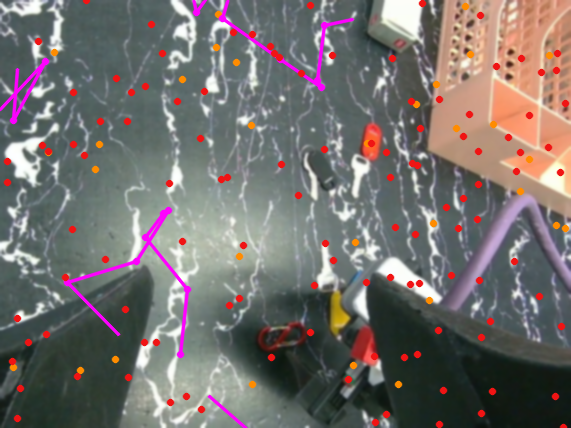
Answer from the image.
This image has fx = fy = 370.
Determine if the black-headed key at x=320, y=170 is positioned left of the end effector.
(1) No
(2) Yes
(1) No
